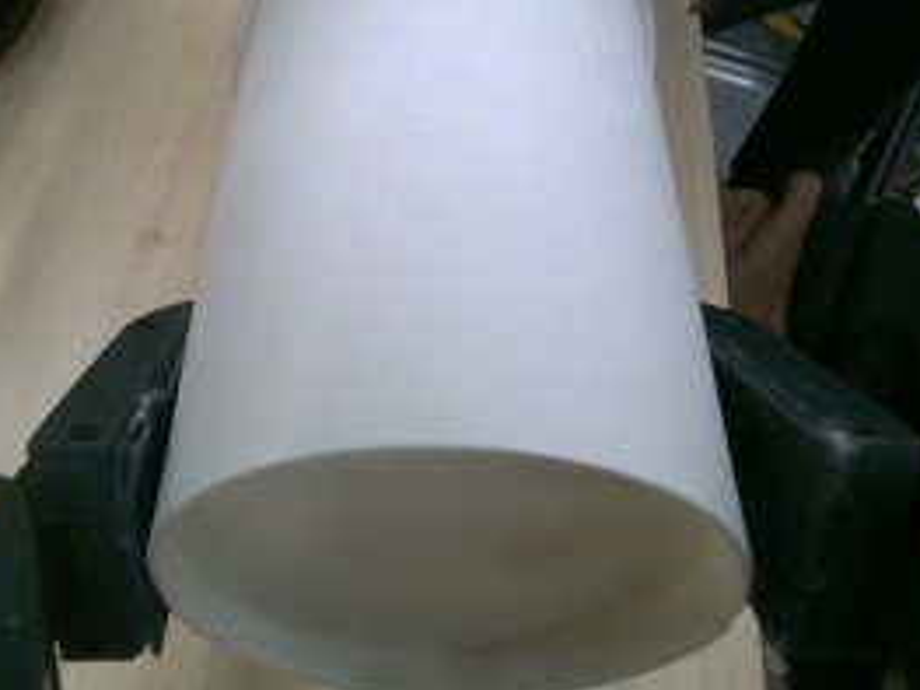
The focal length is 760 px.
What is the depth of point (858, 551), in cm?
6.5
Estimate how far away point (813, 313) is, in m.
0.283
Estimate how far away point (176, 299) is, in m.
0.170
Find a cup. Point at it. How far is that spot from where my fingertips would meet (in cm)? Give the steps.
Where the fingertips would meet: pixel (429, 355), depth ≈ 11.4 cm
Cup: pixel (446, 236), depth ≈ 6.3 cm
Ahead = object depth − fingertip depth = 6.3 − 11.4 = -5.1 cm
Right of the fingertips ≈ -0.3 cm
Down from the fingertips ≈ -1.3 cm
Total distance = √(ahead² + right² + down²) = √((-5.1)² + (-0.3)² + (-1.3)²) = 5.3 cm
